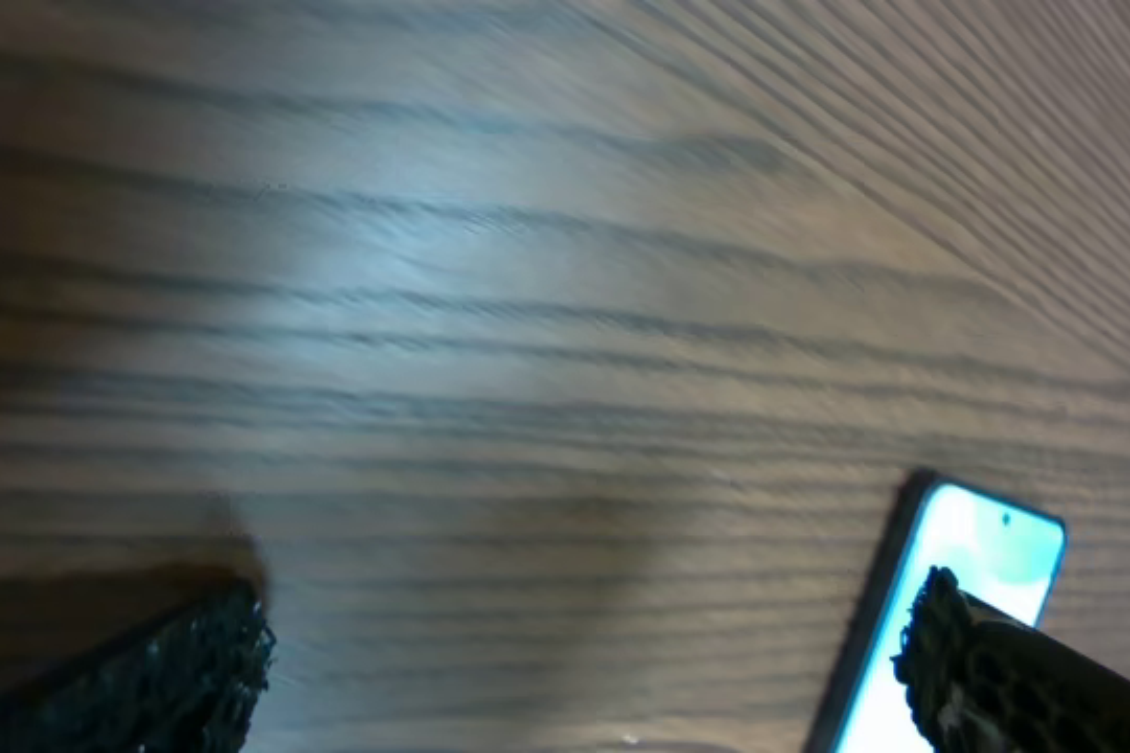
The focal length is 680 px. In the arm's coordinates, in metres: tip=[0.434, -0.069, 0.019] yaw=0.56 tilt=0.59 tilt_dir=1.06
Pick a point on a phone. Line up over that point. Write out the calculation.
Phone: pixel (961, 530)
Spot straight below the gripper: (513, 546)
Gap right in the picture: about 0.119 m
Gap up in the picture: about -0.018 m, ignoring height (the point only appears above the landing spot because of the viewpoint)
Picture right, in the arm's axes = (cos(yaw), sin(yaw)) = (cos(0.56), sin(0.56)) = (0.847, 0.531)
Picture up, in the arm's axes = (-sin(yaw), cos(yaw)) = (-0.531, 0.847)
Move = gap right * picture right + gap up * picture up = 0.119 * (0.847, 0.531) + (-0.018) * (-0.531, 0.847) = (0.110, 0.048) m
Goal = tip + move = (0.434, -0.069) + (0.110, 0.048) = (0.544, -0.021) m
Distance to move = sqrt(0.110^2 + 0.048^2) = 0.120 m
Lined up before moving (within 0.02 m)? 0.120 >= 0.02, so no
